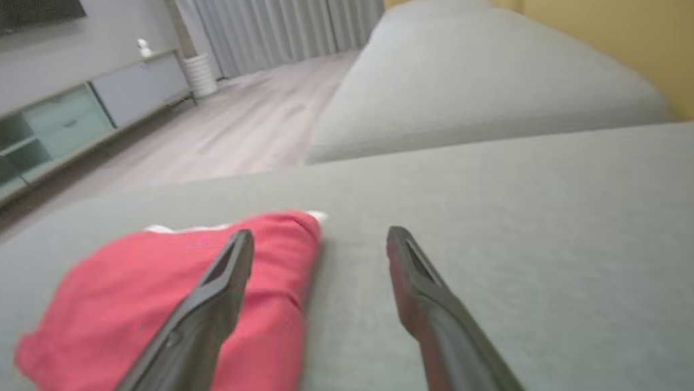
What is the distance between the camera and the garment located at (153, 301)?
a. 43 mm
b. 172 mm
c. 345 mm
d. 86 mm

b

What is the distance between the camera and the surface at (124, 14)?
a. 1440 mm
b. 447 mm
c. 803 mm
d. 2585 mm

d

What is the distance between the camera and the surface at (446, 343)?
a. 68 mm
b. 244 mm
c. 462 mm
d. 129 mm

a

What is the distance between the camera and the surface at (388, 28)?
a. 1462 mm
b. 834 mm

a

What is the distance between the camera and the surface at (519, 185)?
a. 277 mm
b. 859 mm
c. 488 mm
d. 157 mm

a

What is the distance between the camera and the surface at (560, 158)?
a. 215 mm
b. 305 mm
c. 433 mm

b

